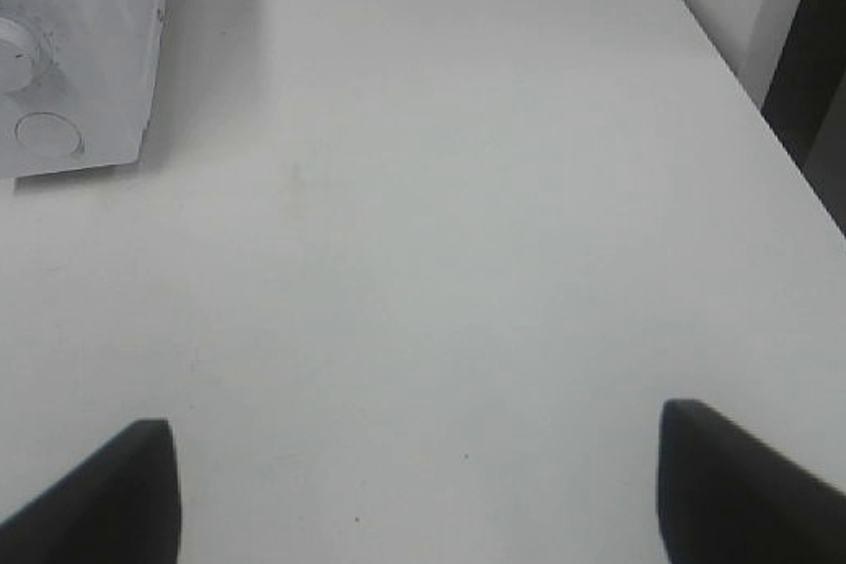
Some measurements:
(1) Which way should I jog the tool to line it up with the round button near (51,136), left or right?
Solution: left
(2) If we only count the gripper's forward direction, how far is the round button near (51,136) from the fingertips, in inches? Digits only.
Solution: 15.4
